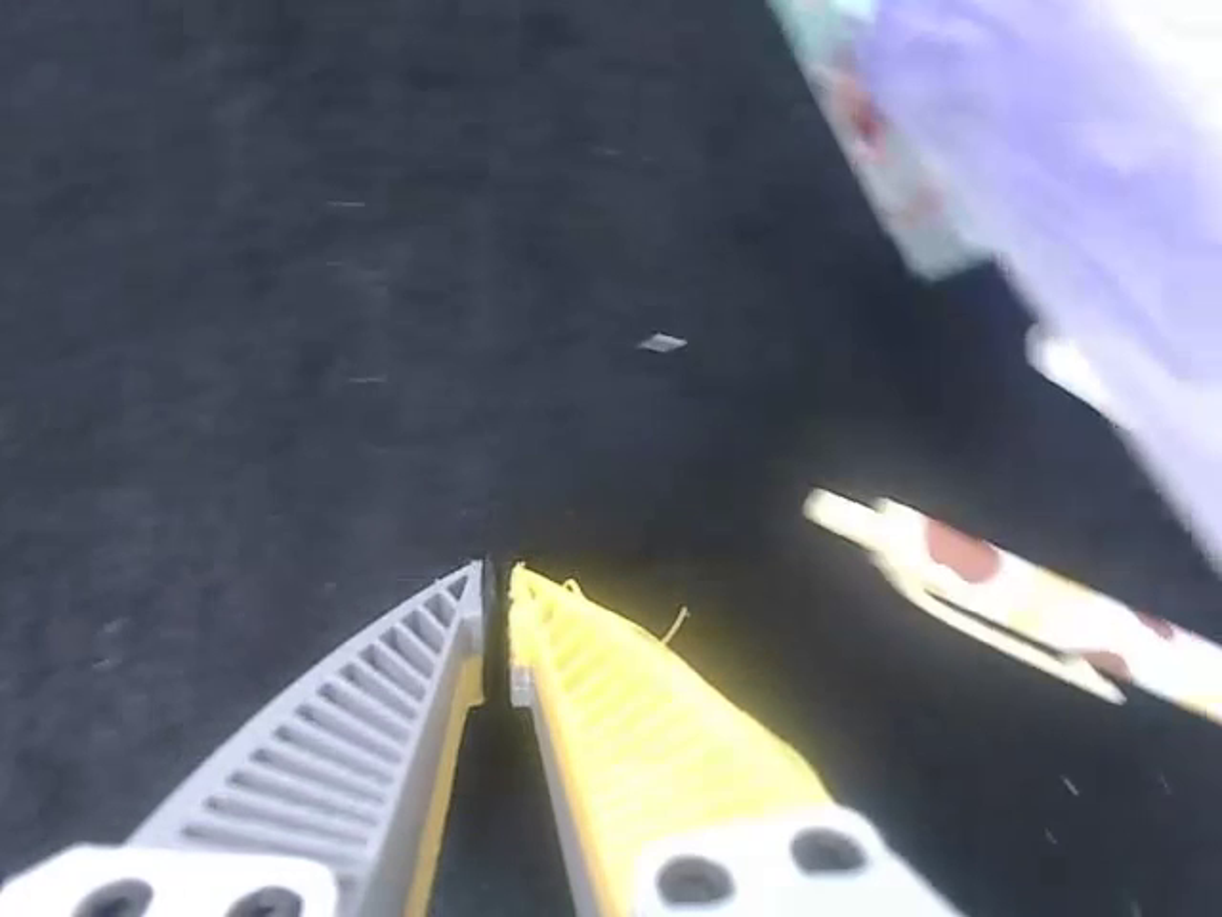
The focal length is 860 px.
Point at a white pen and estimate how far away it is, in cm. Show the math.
Position in the image: (1030, 600)
Opposite edges: (996, 648), (1033, 564)
Size in pixels = √((1033 - 996)² + (648 - 564)²) = 92 px
Real size ≈ 1.6 cm
Distance from the camera = focal length · real size / size in pixels = 860 · 1.6 / 92 = 15.0 cm
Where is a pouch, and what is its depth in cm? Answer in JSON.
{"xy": [1089, 191], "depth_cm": 15.4}
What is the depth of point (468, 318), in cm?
14.5
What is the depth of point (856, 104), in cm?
15.4
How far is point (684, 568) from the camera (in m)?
0.143
